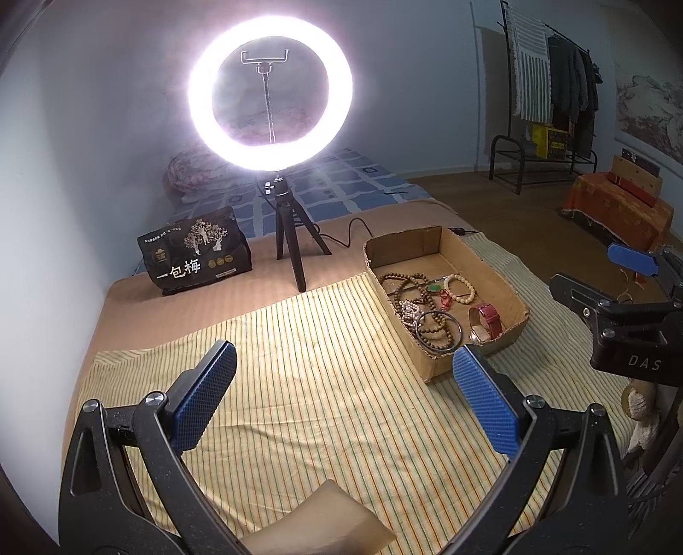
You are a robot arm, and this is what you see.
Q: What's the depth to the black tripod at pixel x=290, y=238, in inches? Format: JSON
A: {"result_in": 18.2}
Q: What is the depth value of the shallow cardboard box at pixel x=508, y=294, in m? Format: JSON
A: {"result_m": 0.328}
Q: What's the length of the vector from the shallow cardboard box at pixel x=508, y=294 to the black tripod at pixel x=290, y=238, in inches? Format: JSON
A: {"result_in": 14.6}
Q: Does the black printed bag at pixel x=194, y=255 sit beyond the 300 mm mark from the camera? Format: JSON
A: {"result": true}
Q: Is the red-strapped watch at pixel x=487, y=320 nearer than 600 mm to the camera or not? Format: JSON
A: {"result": true}
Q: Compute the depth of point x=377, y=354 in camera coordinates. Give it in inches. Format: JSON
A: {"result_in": 13.6}
